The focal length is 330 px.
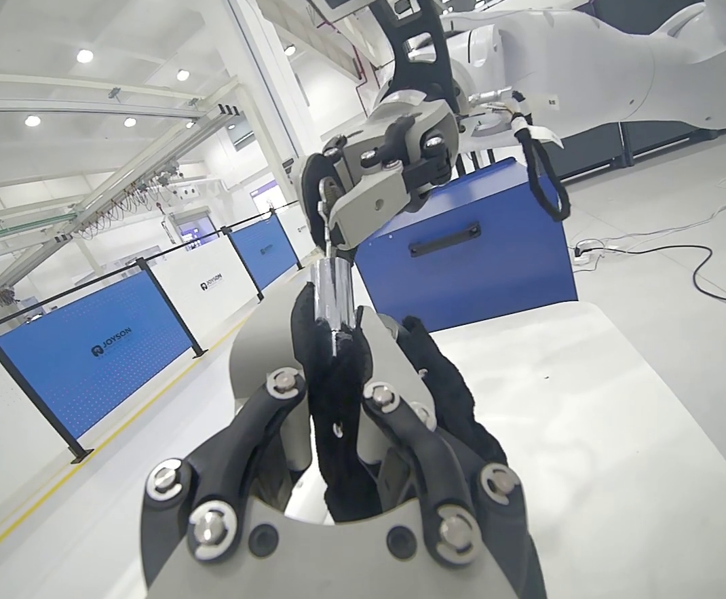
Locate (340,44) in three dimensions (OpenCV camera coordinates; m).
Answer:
(-0.460, -5.277, 6.690)

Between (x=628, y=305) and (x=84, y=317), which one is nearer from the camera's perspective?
(x=628, y=305)

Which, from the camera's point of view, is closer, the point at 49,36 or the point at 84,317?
the point at 84,317

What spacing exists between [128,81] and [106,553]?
573.8 cm

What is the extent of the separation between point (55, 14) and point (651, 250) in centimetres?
560.8

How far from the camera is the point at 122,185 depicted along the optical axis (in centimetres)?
517.1

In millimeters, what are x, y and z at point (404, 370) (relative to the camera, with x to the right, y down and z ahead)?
(13, 22, 103)

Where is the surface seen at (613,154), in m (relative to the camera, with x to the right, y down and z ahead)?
(2.775, -1.611, 3.720)

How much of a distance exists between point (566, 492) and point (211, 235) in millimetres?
4694

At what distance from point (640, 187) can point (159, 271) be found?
187.79 inches

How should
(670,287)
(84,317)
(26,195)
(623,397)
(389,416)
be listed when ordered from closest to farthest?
(389,416), (623,397), (670,287), (84,317), (26,195)

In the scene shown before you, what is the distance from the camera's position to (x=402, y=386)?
0.097 metres

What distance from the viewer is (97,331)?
2.575 m

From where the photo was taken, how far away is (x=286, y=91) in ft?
15.677

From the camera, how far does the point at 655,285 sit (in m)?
1.596

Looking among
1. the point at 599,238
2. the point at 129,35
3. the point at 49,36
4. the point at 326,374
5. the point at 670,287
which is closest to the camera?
the point at 326,374

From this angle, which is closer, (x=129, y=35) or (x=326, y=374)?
(x=326, y=374)

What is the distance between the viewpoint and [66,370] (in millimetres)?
2277

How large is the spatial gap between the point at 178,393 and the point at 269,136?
4.174 m

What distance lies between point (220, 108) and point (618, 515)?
6.682 m

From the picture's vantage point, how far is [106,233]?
16.524 feet

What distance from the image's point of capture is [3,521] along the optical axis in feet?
5.588

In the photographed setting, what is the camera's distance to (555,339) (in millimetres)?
513
